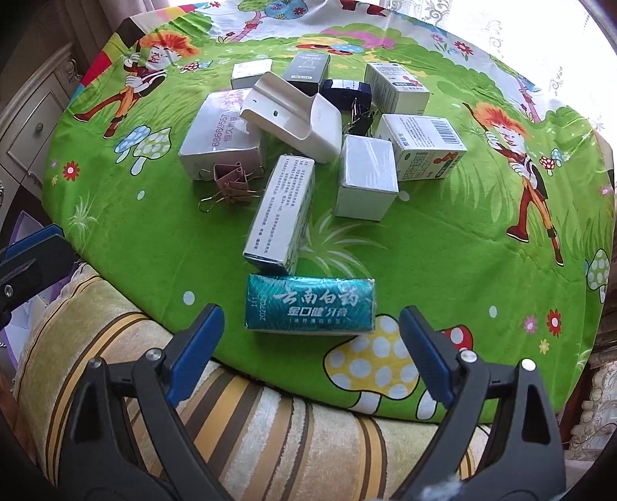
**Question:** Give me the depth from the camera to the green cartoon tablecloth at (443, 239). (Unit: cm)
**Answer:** About 16.4 centimeters.

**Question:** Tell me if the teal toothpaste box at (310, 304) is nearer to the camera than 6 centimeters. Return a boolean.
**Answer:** False

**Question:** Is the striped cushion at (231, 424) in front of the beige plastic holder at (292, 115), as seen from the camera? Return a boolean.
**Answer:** True

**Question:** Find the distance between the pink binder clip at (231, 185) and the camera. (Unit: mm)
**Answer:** It's about 151 millimeters away.

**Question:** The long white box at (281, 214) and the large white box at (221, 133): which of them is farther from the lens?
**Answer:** The large white box, it's more distant.

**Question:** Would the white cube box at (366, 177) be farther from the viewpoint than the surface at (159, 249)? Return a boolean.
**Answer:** False

